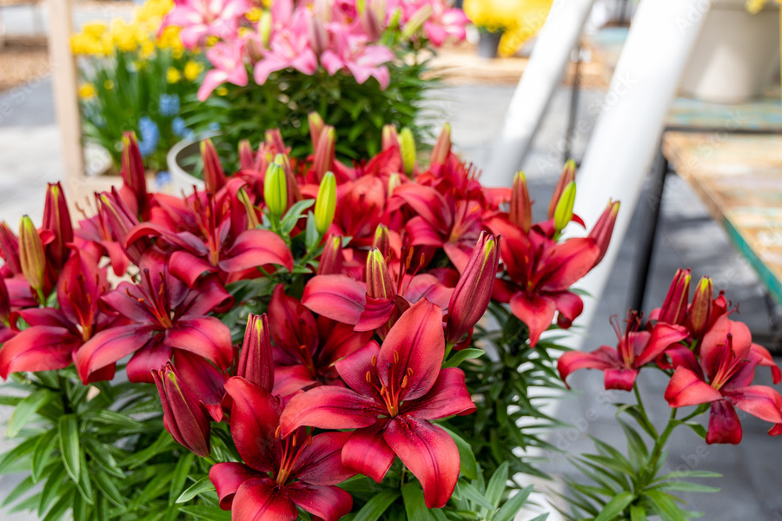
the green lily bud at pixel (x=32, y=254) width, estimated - 2.4 centimeters
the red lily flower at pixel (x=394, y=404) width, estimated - 14.0 centimeters
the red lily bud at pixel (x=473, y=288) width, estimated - 3.0 centimeters
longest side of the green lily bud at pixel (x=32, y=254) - 7.3 centimeters
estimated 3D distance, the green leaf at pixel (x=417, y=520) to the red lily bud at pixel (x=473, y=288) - 21.2 centimeters
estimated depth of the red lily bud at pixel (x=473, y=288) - 87.7 centimeters
